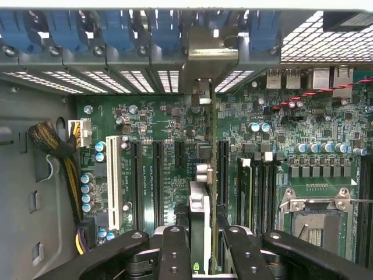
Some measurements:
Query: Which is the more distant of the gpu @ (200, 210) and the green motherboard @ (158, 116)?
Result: the green motherboard
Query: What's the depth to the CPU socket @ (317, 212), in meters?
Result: 0.224 meters
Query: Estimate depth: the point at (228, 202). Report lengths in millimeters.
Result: 221 millimeters
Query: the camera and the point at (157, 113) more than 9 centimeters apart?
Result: yes
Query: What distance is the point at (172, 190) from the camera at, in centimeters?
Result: 22.0 centimeters
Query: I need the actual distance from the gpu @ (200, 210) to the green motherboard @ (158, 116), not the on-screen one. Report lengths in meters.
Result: 0.112 meters
